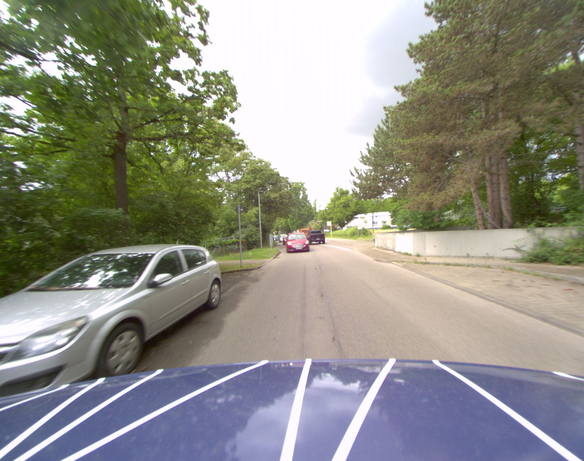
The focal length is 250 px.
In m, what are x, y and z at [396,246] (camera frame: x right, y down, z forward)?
(5.89, 0.88, 13.42)

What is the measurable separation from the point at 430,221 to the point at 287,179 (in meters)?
21.2

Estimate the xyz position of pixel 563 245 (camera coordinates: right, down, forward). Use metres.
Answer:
(8.51, 0.47, 7.12)

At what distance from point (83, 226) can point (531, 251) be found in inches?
547

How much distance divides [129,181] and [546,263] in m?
14.8

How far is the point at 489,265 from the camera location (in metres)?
8.37

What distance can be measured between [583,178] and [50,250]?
21.0m

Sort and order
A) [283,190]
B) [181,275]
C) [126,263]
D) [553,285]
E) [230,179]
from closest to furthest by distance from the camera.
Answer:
[126,263], [181,275], [553,285], [283,190], [230,179]

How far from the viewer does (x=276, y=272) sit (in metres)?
10.9

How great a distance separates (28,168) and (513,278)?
12283 millimetres

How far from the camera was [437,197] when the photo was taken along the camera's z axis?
9166 millimetres

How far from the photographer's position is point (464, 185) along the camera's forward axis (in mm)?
8243

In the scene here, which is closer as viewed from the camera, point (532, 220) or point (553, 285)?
point (553, 285)

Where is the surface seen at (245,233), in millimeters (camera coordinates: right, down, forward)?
(-4715, 282, 26138)

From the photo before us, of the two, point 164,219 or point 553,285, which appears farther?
point 164,219

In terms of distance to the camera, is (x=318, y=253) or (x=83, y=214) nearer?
(x=83, y=214)

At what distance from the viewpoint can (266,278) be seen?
9579 millimetres

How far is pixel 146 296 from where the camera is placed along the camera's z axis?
3367mm

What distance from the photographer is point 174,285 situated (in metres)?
4.11

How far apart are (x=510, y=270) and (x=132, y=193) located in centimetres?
1430

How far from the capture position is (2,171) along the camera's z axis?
4.34 metres

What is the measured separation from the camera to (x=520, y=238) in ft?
27.1

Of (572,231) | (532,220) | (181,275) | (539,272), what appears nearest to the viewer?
(181,275)
